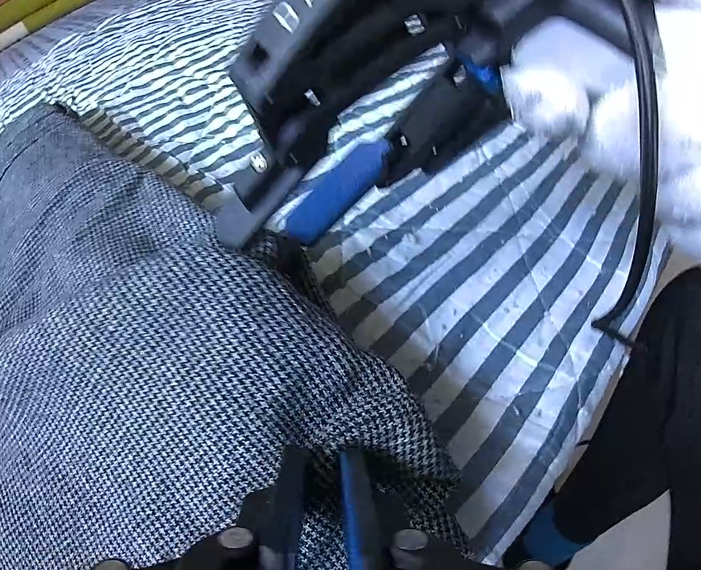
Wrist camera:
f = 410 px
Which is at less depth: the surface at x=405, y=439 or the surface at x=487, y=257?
surface at x=405, y=439

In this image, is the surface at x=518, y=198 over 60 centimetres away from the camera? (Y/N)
N.

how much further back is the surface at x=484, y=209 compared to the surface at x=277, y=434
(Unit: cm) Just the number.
12.4

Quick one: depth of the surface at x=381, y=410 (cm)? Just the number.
13.2

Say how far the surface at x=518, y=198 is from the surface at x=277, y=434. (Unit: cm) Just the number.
21.8

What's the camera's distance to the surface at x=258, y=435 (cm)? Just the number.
12.0

